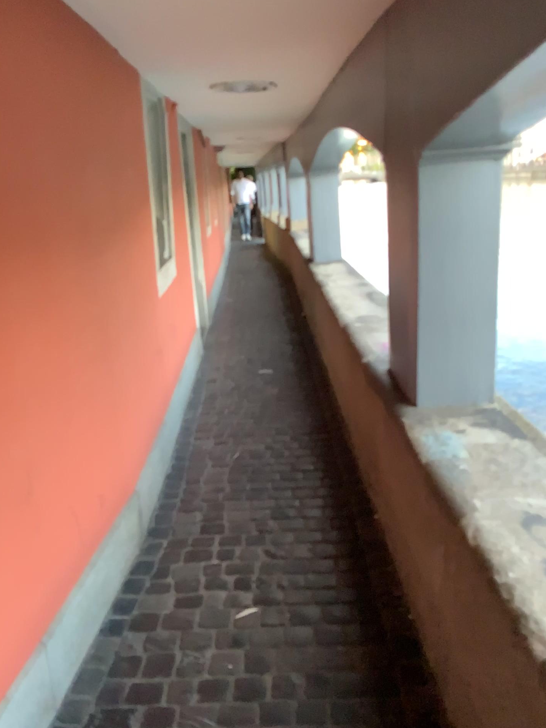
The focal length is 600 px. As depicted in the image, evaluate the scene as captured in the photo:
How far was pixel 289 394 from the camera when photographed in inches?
162

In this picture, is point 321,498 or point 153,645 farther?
point 321,498

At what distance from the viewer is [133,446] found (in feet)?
8.35

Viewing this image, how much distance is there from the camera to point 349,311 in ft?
13.1

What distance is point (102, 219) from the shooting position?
2.16 meters

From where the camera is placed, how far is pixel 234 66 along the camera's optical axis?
285 cm

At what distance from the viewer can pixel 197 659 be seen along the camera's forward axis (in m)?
1.85

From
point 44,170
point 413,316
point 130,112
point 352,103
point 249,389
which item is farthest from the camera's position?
point 249,389

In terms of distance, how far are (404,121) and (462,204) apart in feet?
1.08

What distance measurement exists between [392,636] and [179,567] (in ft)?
2.71

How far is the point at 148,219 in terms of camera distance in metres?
3.01

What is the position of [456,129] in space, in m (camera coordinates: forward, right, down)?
(1.72, 0.53, -0.67)

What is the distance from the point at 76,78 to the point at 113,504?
4.82 ft

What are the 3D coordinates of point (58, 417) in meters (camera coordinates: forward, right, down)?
(1.76, -0.63, 0.16)

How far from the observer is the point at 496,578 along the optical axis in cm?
126

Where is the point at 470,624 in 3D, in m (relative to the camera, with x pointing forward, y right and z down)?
(1.38, 0.45, 0.60)

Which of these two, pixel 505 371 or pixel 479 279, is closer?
pixel 479 279

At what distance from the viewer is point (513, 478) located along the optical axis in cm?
160

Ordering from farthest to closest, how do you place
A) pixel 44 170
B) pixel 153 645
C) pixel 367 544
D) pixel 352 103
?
pixel 352 103
pixel 367 544
pixel 153 645
pixel 44 170

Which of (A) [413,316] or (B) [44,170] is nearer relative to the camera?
(B) [44,170]

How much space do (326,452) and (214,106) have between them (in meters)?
2.58

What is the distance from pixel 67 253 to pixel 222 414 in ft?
6.93

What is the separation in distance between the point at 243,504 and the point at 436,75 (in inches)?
74.6
